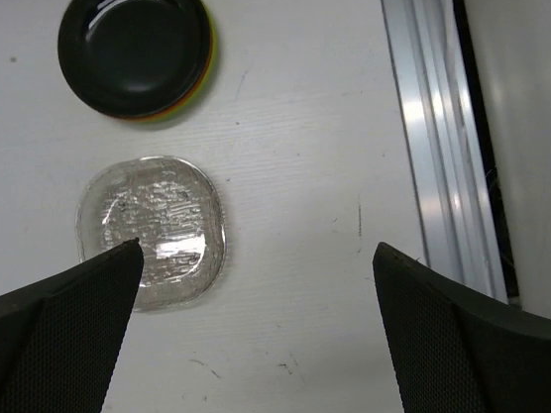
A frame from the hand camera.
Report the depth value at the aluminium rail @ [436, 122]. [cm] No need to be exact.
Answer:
37 cm
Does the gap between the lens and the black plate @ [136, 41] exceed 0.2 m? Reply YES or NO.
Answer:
YES
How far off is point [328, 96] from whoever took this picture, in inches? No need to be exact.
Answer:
15 in
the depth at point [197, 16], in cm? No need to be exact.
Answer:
37 cm
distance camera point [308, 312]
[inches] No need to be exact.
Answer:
15 in
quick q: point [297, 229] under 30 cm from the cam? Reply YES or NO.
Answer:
NO
